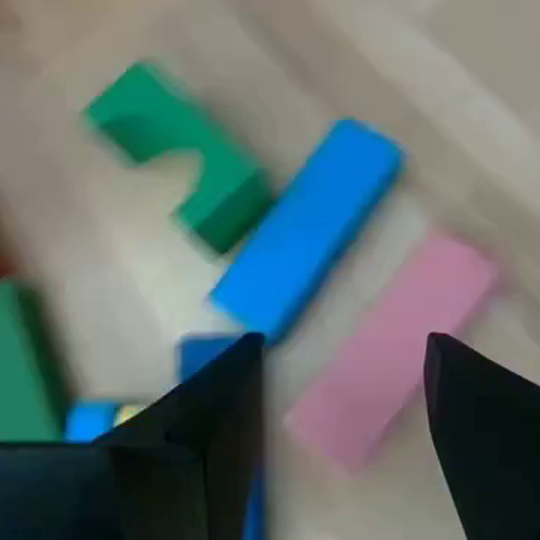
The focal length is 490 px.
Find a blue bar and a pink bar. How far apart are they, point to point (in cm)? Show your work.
Blue bar: pixel (306, 231), depth ≈ 15.3 cm
Pink bar: pixel (339, 417), depth ≈ 15.0 cm
Gap in the image plane ≈ 5.9 cm
Depth gap = 15.3 - 15.0 = 0.3 cm
Distance = √(gap in the image plane² + depth gap²) = √(5.9² + 0.3²) = 5.9 cm
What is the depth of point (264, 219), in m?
0.159
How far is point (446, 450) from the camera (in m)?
0.091
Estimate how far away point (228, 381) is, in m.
0.079
